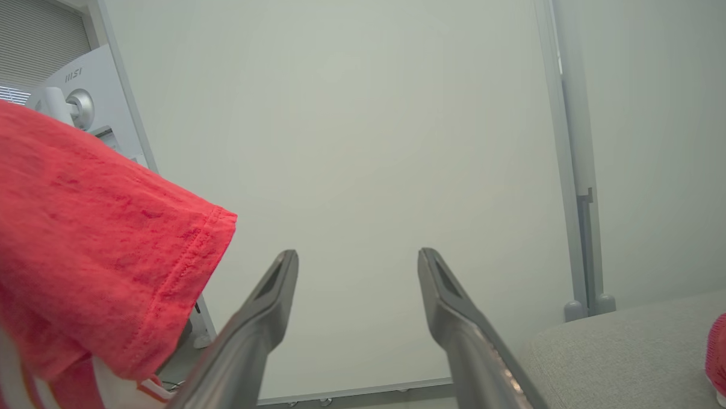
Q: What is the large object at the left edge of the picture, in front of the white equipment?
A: It is a piece of bright red fabric.
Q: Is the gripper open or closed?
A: The gripper is open.
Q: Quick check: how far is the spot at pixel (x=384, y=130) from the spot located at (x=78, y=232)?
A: roughly 59.2 centimetres
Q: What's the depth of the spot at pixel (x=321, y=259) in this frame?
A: 73.6 centimetres or so.
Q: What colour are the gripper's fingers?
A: Dark grey.
